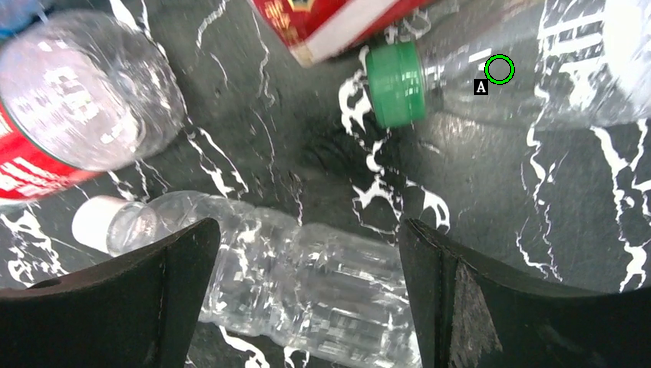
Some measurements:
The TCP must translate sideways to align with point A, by 7.0 centimeters right.
